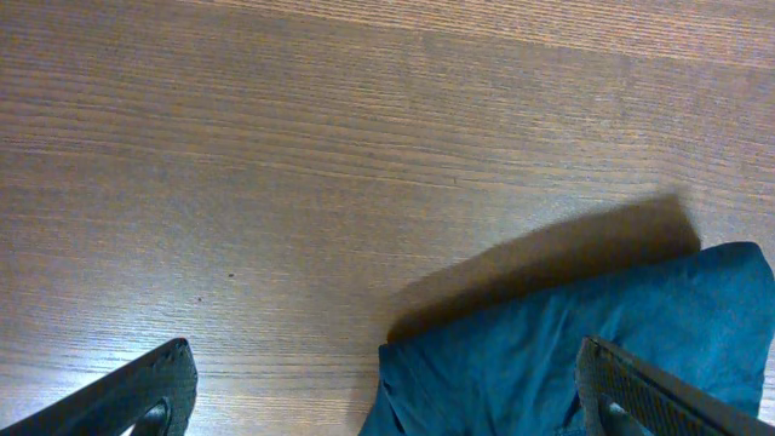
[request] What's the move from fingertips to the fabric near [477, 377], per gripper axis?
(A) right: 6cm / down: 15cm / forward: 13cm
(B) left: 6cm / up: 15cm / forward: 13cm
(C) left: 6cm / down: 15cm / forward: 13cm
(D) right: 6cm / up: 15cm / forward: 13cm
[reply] (A) right: 6cm / down: 15cm / forward: 13cm
